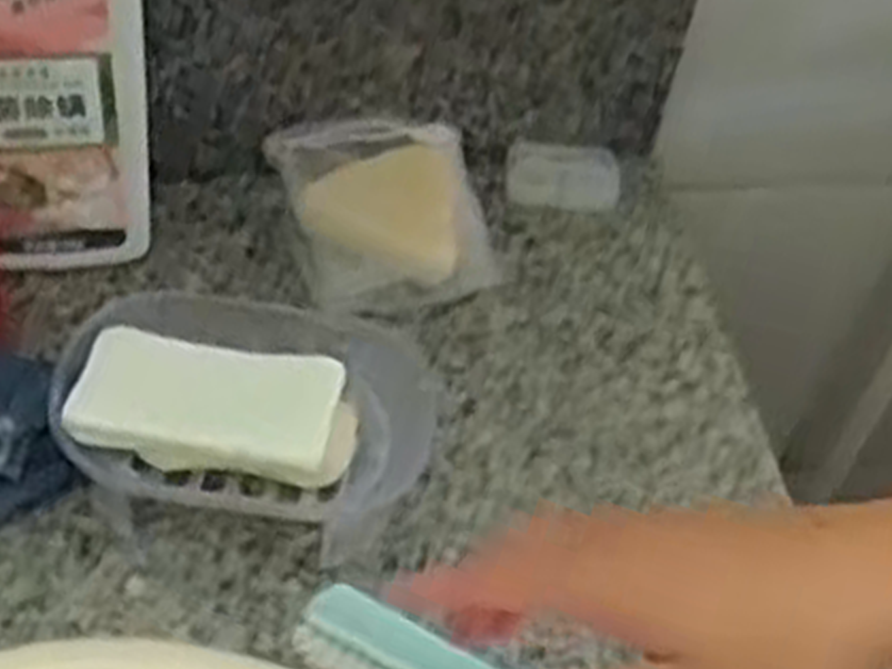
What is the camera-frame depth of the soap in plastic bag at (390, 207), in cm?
72.0
